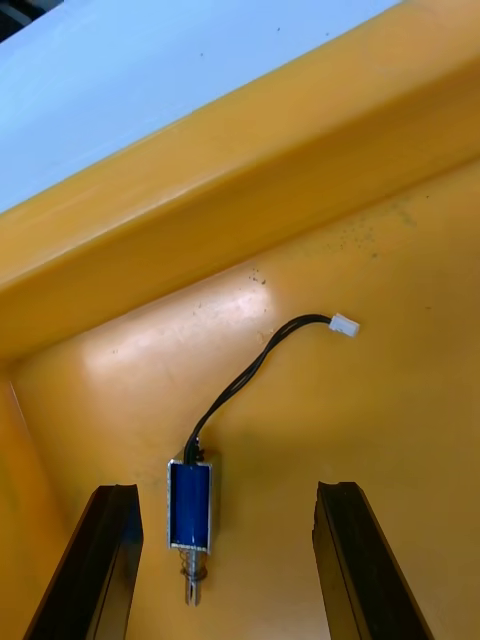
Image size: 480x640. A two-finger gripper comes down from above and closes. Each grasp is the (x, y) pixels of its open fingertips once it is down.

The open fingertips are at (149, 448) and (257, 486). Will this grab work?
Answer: Yes

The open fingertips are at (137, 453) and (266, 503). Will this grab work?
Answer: Yes

